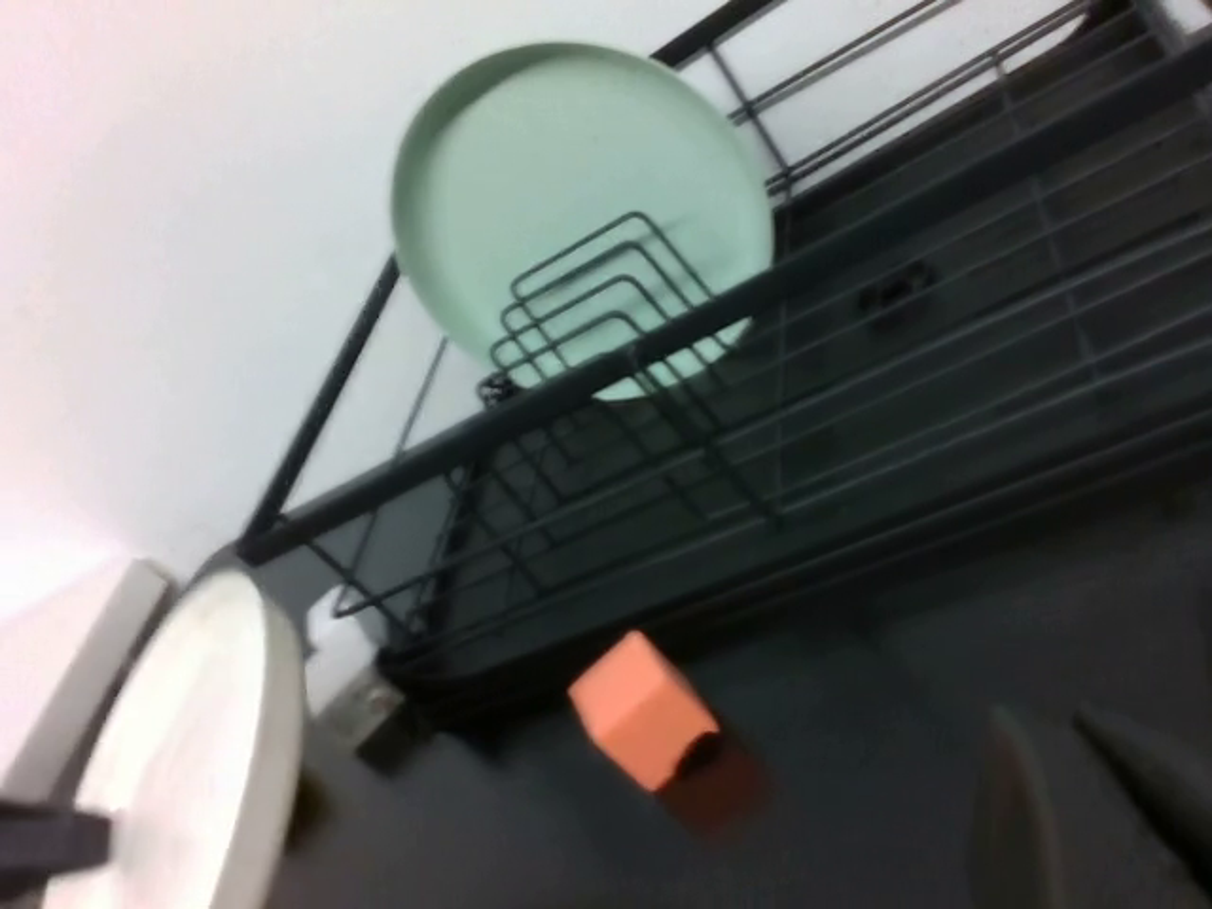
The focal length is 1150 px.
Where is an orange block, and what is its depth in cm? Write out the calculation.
Location: (641, 711)
Endpoints: (594, 663), (681, 755)
Size in pixels = sqrt((681 - 594)**2 + (755 - 663)**2) = 127 px
Real size ~ 5.1 cm
Depth = focal length * real size / size in pixels = 1150 * 5.1 / 127 = 46.2 cm
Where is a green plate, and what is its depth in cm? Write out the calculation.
Location: (544, 142)
Endpoints: (407, 276), (721, 115)
Size in pixels = sqrt((721 - 407)**2 + (276 - 115)**2) = 353 px
Real size ~ 18.3 cm
Depth = focal length * real size / size in pixels = 1150 * 18.3 / 353 = 59.6 cm
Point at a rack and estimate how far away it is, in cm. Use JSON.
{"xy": [974, 345], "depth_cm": 50.0}
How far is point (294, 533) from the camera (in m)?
0.51
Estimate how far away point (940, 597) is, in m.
0.42
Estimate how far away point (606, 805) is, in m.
0.44
